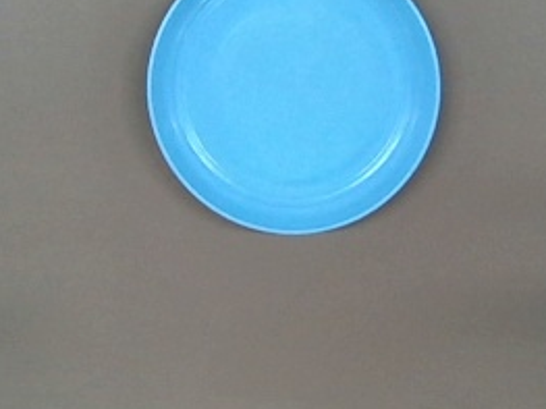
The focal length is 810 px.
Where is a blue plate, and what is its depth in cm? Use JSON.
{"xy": [293, 63], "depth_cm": 55.3}
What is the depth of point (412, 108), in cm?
55.3
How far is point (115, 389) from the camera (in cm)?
61.6
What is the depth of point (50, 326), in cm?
60.6
